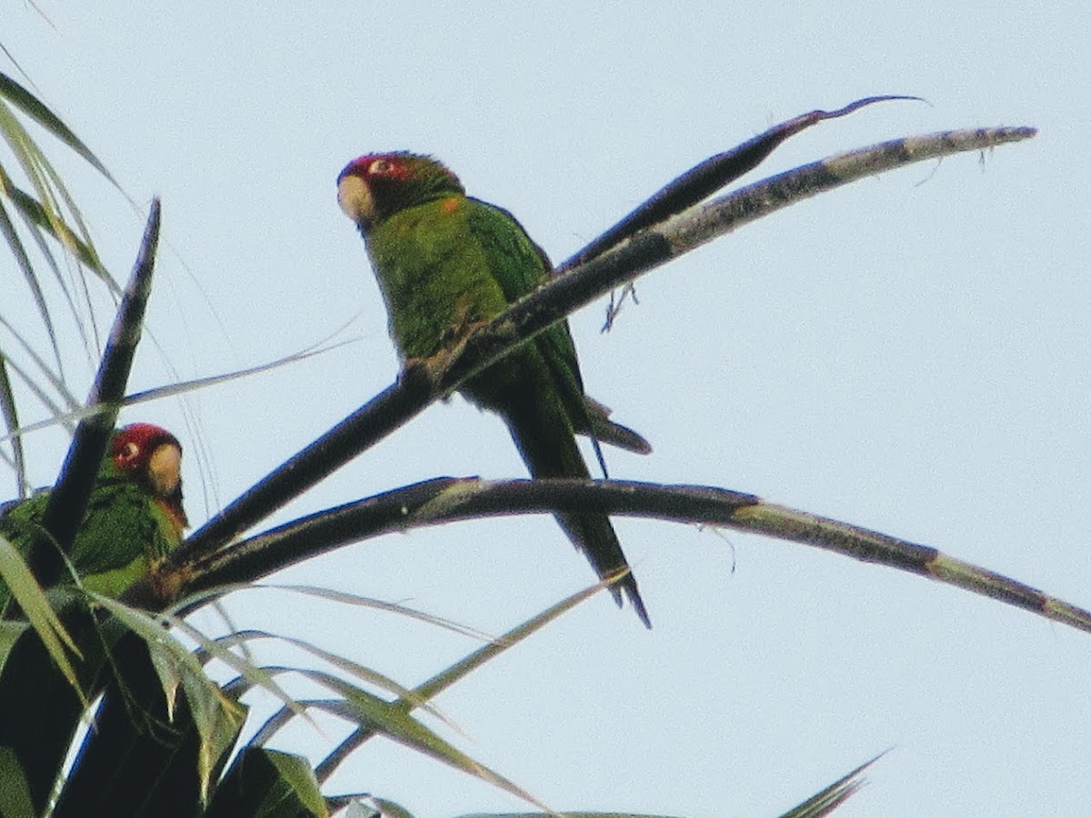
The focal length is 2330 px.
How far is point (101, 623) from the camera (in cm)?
84.2
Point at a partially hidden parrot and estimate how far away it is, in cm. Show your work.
Position in the image: (465, 293)
Endpoints: (376, 154), (648, 626)
Size in pixels = √((648 − 376)² + (626 − 154)²) = 545 px
Physical size ≈ 34.0 cm
Distance from the camera = focal length × physical size ÷ size in pixels = 2330 × 34.0 ÷ 545 = 145.4 cm
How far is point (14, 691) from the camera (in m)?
0.837
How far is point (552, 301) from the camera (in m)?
0.880
